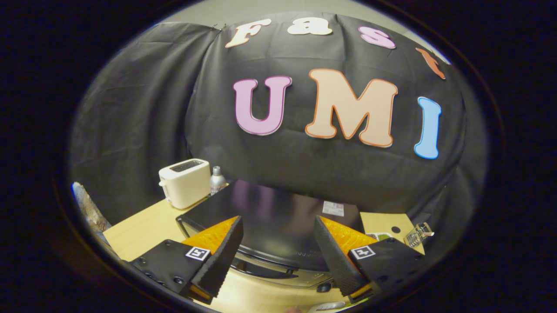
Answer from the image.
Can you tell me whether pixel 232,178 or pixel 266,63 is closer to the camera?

pixel 266,63

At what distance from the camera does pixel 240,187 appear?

~32.0 centimetres

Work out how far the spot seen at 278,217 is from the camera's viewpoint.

~23.7 centimetres

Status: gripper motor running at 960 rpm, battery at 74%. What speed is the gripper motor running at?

The gripper motor is running at 960 rpm.

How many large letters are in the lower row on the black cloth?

There are three large letters in the lower row.

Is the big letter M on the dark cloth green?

No, the M is a tan or peach colour.

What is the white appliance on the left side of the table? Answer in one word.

Toaster

